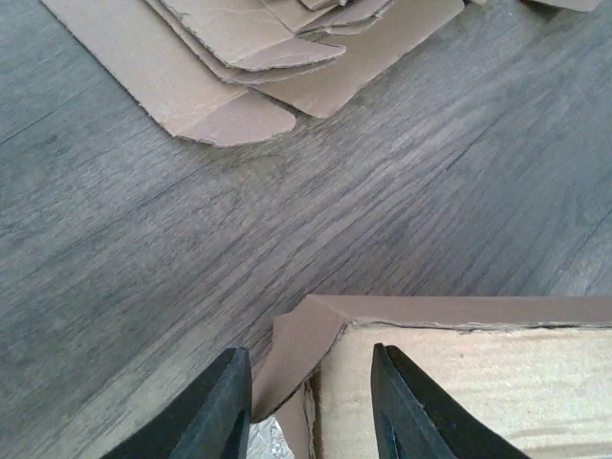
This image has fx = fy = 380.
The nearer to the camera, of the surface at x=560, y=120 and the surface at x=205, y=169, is the surface at x=205, y=169.
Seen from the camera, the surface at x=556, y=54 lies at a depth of 30.6 cm.
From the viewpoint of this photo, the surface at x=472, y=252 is 23.9 cm away.
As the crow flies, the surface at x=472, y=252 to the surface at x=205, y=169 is 17.5 cm.
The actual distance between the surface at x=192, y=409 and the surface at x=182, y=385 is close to 14.1 cm.
